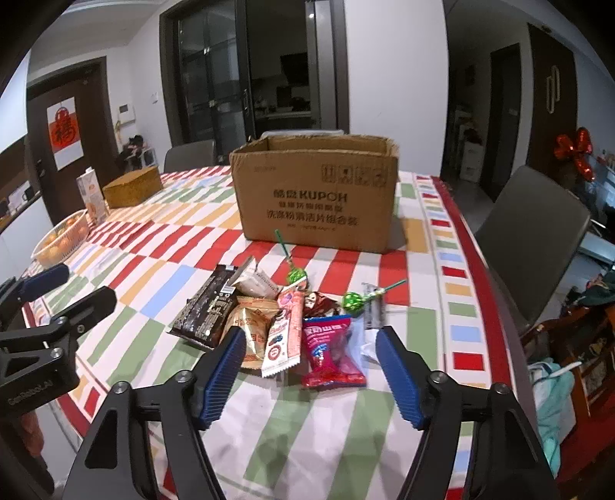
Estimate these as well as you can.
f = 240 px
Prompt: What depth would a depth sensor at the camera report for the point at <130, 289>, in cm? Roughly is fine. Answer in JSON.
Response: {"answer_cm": 31}

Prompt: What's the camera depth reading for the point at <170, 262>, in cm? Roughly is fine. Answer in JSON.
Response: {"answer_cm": 36}

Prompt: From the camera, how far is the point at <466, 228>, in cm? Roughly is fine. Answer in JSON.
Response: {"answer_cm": 39}

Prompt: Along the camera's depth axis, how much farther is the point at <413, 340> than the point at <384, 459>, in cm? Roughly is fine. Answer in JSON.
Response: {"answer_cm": 9}

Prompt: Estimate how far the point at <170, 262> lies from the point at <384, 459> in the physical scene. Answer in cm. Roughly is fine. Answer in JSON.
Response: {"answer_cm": 41}

